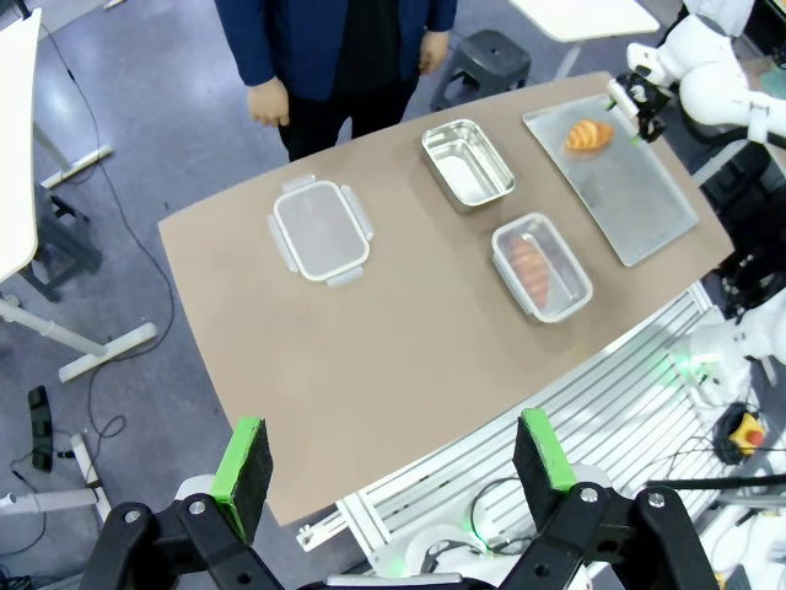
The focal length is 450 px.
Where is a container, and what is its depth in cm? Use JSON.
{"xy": [473, 175], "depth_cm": 86.7}
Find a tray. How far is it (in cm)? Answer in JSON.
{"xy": [640, 208], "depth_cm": 88.9}
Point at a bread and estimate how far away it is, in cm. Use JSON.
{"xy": [591, 135], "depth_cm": 88.5}
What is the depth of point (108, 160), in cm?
180.0
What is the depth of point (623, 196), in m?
0.894
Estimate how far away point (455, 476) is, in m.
0.817
